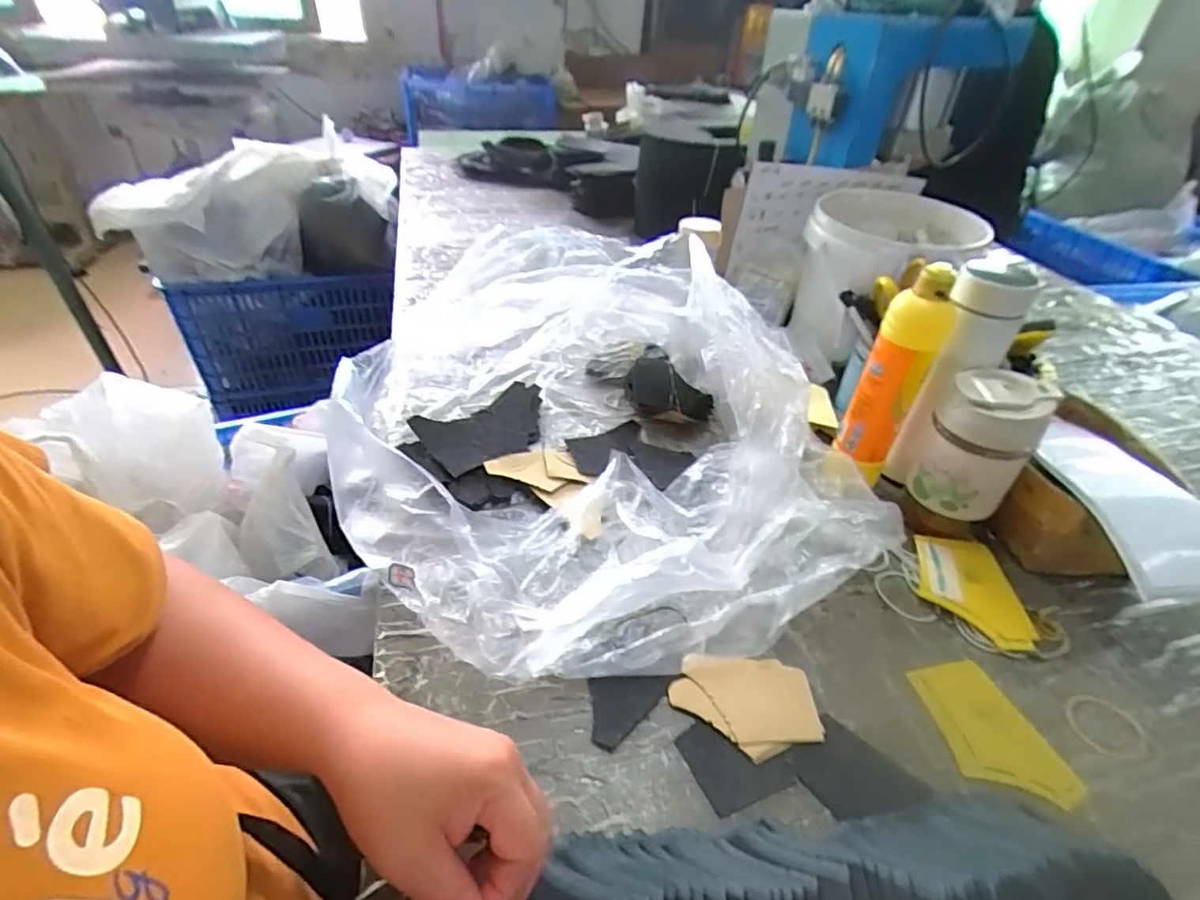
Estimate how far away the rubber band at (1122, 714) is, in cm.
42.4
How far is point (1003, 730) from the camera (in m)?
0.41
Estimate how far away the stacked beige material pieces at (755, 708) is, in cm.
41.5
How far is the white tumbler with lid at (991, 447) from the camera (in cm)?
53.5
